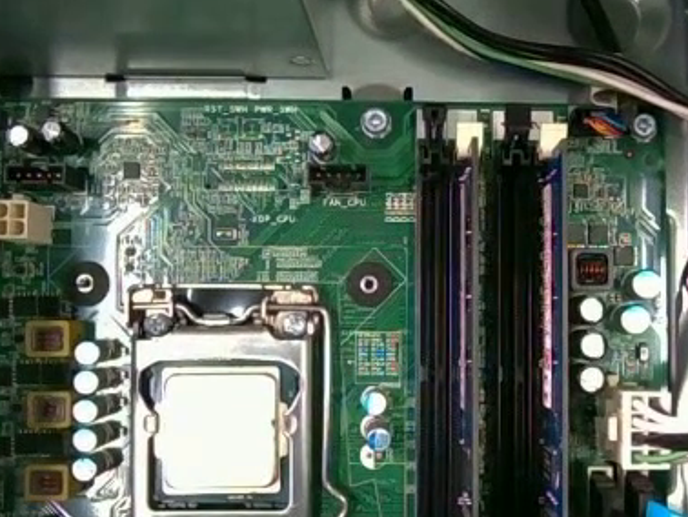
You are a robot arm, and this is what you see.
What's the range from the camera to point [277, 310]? ~19.3 cm
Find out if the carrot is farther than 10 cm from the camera This image doesn't seem to have a carrot in it.
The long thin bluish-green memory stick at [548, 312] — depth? ~17.0 cm
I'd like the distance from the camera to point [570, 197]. ~19.1 cm
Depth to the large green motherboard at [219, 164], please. ~20.1 cm
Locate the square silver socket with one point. [226, 434]
